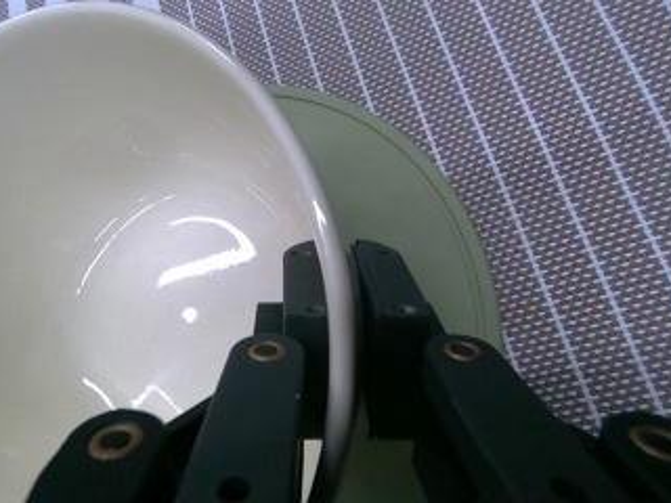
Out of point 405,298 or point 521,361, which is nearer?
point 405,298

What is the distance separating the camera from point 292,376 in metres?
0.065

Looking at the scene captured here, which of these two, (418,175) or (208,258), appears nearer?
(418,175)

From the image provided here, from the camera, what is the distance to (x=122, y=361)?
0.513 ft

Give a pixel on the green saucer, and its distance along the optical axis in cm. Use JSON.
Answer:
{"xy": [403, 221], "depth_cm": 12.7}

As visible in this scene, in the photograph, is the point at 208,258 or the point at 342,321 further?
the point at 208,258

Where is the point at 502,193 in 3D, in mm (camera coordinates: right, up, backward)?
(44, 15, -126)

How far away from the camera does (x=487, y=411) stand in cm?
5.9

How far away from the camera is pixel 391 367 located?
0.247 feet

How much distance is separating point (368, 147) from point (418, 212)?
0.025 meters

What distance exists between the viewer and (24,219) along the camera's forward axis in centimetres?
15.4

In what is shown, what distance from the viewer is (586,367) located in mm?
114

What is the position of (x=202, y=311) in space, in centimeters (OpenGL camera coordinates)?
(-4.4, -2.0, -14.8)

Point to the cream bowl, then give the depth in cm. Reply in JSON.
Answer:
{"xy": [70, 239], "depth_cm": 16.0}

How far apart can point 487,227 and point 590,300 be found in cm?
3.0

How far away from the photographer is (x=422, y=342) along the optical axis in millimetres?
75

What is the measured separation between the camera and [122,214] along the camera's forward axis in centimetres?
15.9

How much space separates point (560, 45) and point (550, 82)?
0.43 inches

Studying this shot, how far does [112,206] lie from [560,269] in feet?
0.473
